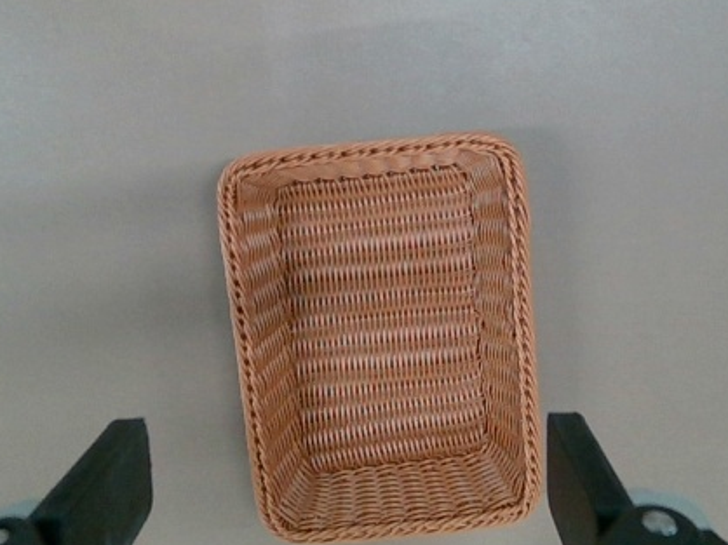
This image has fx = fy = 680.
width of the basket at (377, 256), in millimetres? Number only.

241

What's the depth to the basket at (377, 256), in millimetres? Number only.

594

